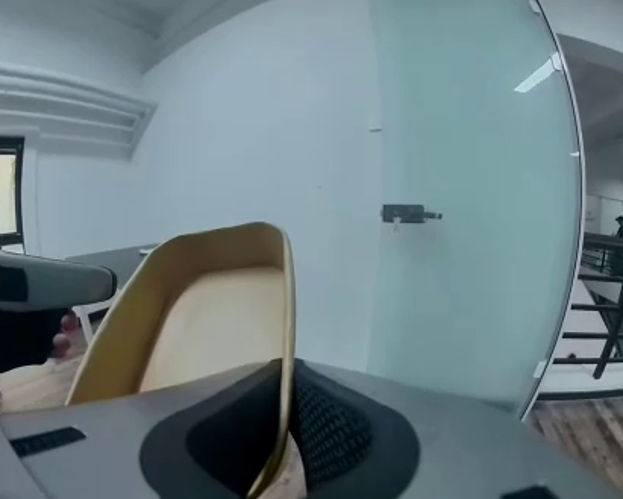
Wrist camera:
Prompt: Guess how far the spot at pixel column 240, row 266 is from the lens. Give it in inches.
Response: It's roughly 7.5 in from the lens.

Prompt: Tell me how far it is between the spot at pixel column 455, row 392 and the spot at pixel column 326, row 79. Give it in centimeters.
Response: 181.1 cm

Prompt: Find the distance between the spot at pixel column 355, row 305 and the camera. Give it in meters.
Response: 1.261 m from the camera.

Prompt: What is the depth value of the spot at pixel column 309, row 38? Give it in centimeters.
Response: Maybe 111.2 cm.

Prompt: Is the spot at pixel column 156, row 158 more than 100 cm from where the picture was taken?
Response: yes

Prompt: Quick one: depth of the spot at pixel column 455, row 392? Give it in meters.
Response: Looks like 1.002 m.

